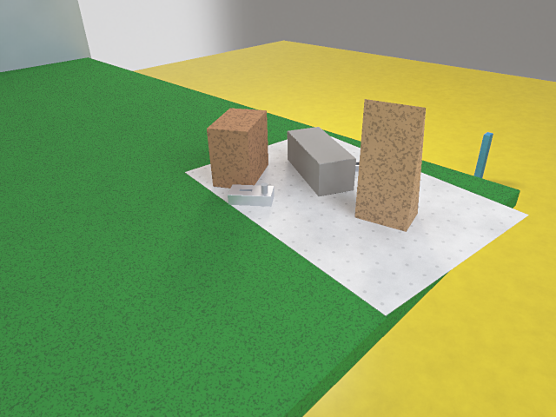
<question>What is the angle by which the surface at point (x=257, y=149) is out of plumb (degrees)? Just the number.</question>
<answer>0</answer>
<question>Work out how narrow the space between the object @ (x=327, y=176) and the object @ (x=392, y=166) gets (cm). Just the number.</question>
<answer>4</answer>
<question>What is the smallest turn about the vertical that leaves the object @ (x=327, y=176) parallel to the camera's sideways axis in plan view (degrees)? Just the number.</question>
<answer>72</answer>
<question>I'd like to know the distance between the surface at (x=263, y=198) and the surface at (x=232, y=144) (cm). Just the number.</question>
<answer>9</answer>
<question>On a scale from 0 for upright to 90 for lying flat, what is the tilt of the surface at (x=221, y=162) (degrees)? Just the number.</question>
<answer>0</answer>
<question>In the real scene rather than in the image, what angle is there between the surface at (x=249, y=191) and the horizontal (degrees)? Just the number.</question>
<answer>2</answer>
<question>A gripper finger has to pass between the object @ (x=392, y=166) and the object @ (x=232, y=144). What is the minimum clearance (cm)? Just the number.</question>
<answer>17</answer>
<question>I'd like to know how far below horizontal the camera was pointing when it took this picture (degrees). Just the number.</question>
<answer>31</answer>
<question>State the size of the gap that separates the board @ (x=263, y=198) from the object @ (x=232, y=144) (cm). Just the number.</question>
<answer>1</answer>
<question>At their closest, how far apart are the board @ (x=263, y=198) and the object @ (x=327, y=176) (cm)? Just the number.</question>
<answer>6</answer>
